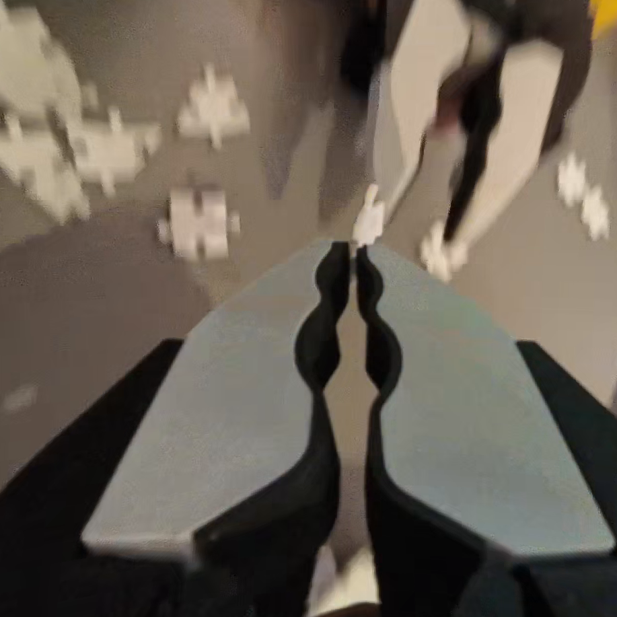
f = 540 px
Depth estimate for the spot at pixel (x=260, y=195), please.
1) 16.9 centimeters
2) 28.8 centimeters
2)
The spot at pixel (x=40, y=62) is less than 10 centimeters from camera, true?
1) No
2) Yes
1)
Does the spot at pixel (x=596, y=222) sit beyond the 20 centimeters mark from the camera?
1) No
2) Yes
2)
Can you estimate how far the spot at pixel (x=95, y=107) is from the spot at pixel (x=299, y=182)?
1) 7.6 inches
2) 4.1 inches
2)
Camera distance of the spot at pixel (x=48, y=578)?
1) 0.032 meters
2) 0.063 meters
2)
